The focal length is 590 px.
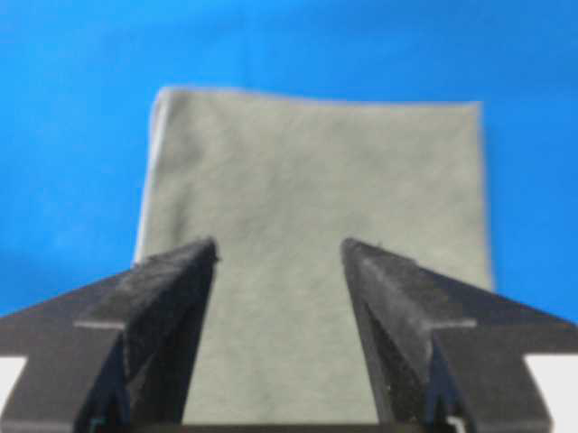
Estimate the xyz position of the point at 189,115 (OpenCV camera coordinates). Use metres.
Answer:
(-0.070, -0.080, 0.429)

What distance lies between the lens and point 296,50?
474mm

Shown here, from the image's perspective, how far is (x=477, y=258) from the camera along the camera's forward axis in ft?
1.33

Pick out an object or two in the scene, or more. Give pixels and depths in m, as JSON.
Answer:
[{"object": "towel", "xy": [316, 153], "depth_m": 0.429}]

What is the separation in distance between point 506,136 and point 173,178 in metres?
0.26

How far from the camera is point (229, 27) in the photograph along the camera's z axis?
0.48 m

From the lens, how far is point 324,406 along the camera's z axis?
0.37 metres

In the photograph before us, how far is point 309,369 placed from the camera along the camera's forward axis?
377mm

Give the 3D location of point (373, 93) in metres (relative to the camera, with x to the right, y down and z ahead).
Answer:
(0.070, -0.104, 0.464)

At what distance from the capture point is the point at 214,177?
418 mm

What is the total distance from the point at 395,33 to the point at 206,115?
0.18 meters

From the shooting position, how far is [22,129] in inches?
16.96

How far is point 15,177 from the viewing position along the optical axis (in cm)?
41.6

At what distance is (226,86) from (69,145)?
0.13 meters

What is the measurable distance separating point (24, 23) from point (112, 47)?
0.07m
